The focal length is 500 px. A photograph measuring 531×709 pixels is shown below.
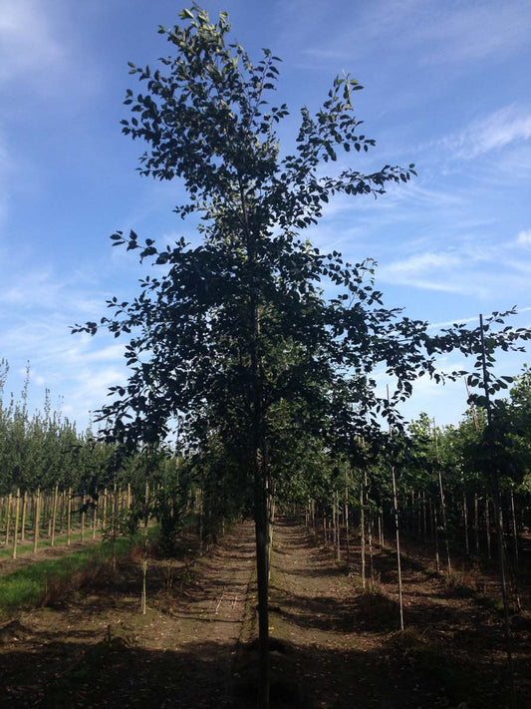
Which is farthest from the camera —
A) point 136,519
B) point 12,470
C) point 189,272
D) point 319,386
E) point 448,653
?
point 12,470

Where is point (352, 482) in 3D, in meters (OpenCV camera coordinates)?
(2.77, 4.08, 15.98)

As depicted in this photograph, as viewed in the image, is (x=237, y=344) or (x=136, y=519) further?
(x=136, y=519)

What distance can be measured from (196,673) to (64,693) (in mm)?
2867

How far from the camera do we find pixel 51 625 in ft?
42.3

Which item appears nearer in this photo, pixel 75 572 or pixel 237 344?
pixel 237 344

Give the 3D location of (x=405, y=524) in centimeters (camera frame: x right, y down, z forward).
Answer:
(206, 249, 734)

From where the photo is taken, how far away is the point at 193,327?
6.86 meters

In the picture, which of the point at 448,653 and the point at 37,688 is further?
the point at 448,653

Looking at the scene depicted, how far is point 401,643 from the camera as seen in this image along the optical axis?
11.1 metres

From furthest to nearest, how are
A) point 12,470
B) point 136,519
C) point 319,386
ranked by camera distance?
point 12,470 → point 136,519 → point 319,386

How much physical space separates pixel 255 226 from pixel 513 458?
4.97 m

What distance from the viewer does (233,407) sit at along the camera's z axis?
7.37 meters

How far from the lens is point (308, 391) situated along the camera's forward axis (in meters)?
6.89

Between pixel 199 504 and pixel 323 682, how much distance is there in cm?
2328

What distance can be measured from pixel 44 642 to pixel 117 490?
2277 cm

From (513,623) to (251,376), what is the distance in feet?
36.1

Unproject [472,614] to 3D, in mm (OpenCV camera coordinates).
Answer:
(5814, 7296, 14023)

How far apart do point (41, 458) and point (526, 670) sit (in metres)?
34.0

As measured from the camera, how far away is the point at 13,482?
32.8 metres

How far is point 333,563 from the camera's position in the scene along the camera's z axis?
2395 cm

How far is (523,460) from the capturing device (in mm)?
7395

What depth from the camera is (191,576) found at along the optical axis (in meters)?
20.1
